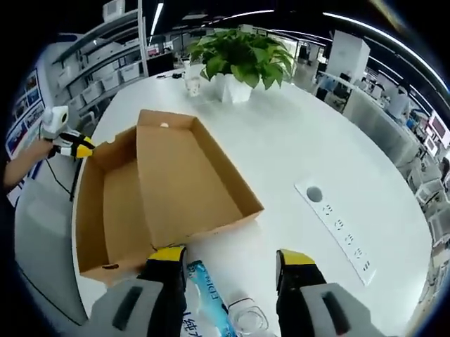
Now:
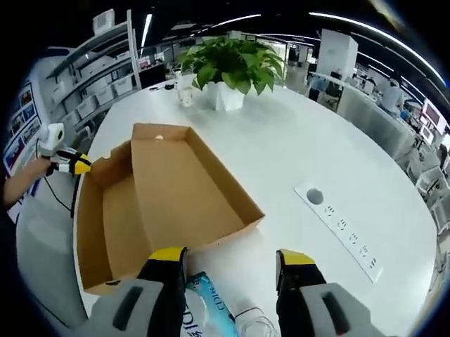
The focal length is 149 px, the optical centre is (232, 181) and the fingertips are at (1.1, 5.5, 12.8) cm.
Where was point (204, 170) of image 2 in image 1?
[208, 160]
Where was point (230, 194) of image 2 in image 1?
[232, 186]
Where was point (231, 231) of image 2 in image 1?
[230, 221]
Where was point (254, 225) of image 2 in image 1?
[253, 217]
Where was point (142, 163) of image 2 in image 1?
[146, 149]
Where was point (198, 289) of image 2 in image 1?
[194, 277]
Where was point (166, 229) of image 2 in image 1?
[167, 216]
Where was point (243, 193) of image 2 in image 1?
[245, 186]
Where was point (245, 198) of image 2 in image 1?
[246, 190]
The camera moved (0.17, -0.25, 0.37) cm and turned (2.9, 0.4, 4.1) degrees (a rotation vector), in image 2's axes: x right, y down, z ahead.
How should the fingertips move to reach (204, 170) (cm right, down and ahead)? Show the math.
In image 1: (208, 160)
Lens distortion: small
Corrected for the turn = (208, 160) rotated by (-2.9, -0.4, -4.1) degrees = (206, 169)
Parallax in x = 206 - 204 = 2 px, too small to triangulate
Depth by eye ~ 31.8 cm
Right of the camera = (x - centre x) * depth / focal length = (204 - 232) * 31.8 / 149 = -6.0 cm
Down from the camera = (y - centre y) * depth / focal length = (170 - 181) * 31.8 / 149 = -2.3 cm
Offset = (right, down, depth) - fingertips = (-6.0, -2.3, 31.8) - (1.1, 5.5, 12.8) = (-7.1, -7.8, 19.0) cm
Would the fingertips close on that exact spot? no
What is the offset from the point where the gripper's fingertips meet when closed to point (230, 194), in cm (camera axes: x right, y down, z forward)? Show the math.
In image 1: (232, 186)
Lens distortion: small
Corrected for the turn = (232, 186) rotated by (-2.9, -0.4, -4.1) degrees = (232, 194)
Parallax in x = 232 - 230 = 2 px, too small to triangulate
Depth by eye ~ 26.5 cm
Right of the camera ~ -0.2 cm
Down from the camera ~ 2.3 cm
Offset = (right, down, depth) - fingertips = (-0.2, 2.3, 26.5) - (1.1, 5.5, 12.8) = (-1.3, -3.2, 13.7) cm
Would the fingertips close on that exact spot? no
